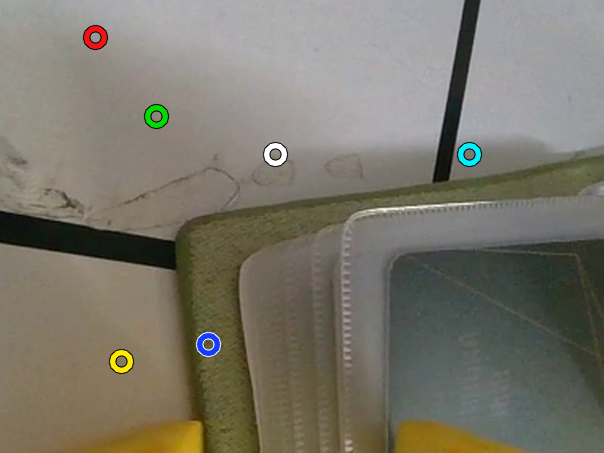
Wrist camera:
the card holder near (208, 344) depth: 9.0cm
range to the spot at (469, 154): 11.7cm
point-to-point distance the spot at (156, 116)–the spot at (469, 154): 5.9cm
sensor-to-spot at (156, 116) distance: 8.7cm
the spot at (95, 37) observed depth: 8.2cm
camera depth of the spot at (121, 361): 8.7cm
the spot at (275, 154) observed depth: 9.7cm
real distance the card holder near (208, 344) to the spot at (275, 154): 3.0cm
